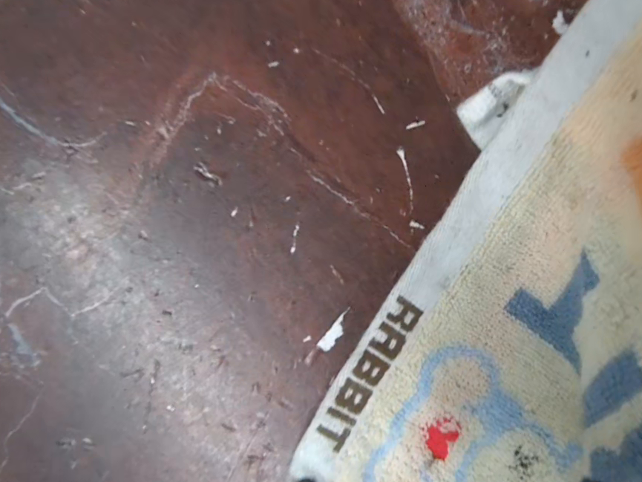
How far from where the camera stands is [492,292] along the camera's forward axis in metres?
0.148

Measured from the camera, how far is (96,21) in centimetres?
15.5

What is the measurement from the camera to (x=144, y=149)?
0.157 m

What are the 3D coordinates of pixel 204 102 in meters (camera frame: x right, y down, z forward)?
(-0.031, -0.037, 0.154)

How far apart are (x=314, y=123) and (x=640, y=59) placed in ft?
0.295

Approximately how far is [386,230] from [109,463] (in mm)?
100

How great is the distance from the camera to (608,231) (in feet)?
0.368

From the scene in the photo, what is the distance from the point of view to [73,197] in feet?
0.524

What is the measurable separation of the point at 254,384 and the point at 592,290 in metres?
0.100

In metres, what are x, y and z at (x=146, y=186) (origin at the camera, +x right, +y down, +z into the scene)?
(-0.046, -0.015, 0.157)

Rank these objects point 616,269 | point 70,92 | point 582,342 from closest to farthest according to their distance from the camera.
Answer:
point 616,269 → point 582,342 → point 70,92

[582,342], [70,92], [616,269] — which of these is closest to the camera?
[616,269]

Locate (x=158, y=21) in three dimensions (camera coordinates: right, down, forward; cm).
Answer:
(-4.3, -5.8, 15.3)

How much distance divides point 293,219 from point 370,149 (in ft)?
0.097

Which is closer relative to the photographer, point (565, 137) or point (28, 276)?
point (565, 137)

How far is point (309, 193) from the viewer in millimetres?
153

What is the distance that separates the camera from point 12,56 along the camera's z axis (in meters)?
0.158

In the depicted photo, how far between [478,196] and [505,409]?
0.209 feet

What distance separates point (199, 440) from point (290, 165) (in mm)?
79

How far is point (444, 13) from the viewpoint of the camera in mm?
144

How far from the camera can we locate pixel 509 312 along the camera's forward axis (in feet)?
0.487

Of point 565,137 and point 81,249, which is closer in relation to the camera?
point 565,137

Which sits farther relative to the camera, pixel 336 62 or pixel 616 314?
pixel 336 62
